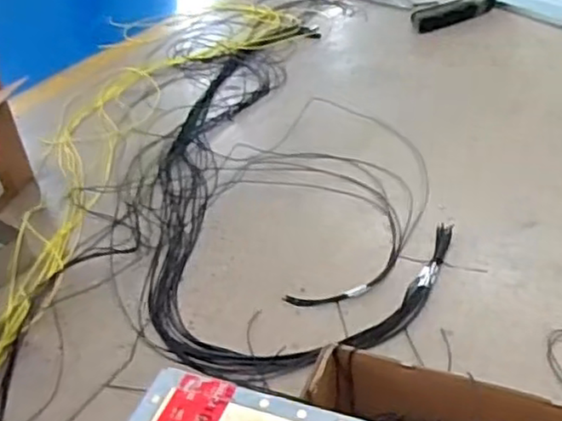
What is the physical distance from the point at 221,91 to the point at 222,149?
369 millimetres

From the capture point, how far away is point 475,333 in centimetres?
124.8

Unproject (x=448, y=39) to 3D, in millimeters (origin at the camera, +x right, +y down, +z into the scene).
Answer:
(622, -638, 2478)

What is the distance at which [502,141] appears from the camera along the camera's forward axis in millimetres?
1859

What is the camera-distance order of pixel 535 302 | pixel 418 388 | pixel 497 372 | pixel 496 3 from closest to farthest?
pixel 418 388 → pixel 497 372 → pixel 535 302 → pixel 496 3

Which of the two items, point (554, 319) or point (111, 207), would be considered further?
point (111, 207)

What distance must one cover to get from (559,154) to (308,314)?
2.884 feet

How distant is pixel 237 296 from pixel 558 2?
198.6cm

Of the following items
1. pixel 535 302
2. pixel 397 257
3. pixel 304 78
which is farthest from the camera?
pixel 304 78

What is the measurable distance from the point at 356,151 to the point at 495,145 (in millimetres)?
397

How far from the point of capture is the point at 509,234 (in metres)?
1.478

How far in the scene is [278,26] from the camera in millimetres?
2673

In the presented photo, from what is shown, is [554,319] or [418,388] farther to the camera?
[554,319]

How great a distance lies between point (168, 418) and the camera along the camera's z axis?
0.663m

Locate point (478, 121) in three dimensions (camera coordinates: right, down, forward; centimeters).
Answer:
(58.6, -26.6, 198.0)

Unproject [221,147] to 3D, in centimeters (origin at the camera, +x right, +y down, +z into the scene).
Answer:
(-17.2, -18.4, 192.6)

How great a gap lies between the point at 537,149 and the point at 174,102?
112.2 cm

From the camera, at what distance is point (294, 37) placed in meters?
2.594

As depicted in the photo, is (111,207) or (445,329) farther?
(111,207)

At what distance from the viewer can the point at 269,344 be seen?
4.219ft

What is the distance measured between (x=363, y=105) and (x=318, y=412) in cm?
157.4

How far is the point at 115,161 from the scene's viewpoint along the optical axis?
1.889 metres

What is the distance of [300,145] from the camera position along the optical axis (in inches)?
71.24
